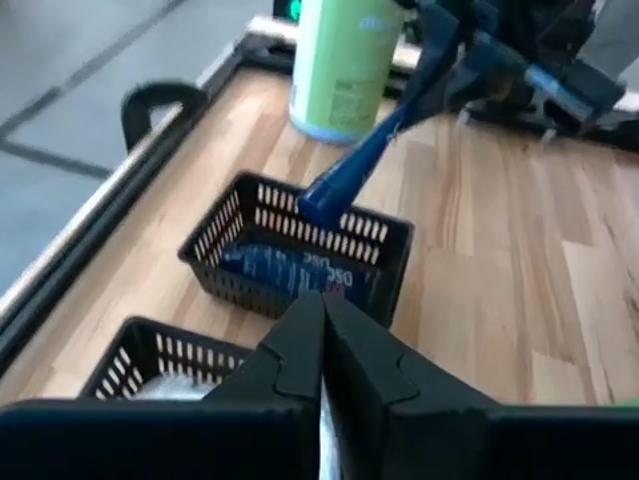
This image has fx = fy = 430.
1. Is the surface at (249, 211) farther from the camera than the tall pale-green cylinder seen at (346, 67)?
No
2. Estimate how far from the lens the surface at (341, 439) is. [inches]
Its depth is about 3.2 in.
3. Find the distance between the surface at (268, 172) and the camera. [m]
It's 0.459 m away.
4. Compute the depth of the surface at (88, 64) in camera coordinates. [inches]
Roughly 89.9 in.
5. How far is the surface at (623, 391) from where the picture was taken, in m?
Its depth is about 0.340 m.
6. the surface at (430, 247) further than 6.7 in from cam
Yes
